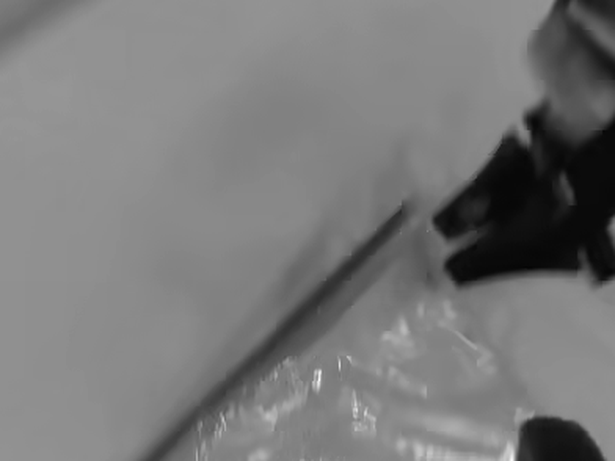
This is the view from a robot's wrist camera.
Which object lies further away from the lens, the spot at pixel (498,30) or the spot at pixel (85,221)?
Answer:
spot at pixel (498,30)
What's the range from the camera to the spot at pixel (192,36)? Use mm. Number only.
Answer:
613
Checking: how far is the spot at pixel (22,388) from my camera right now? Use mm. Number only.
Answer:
465
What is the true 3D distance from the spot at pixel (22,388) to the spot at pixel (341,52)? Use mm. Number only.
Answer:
325
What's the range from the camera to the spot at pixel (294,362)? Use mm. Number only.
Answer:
545
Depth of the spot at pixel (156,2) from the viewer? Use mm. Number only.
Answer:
613
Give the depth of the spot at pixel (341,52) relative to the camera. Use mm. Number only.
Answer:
667
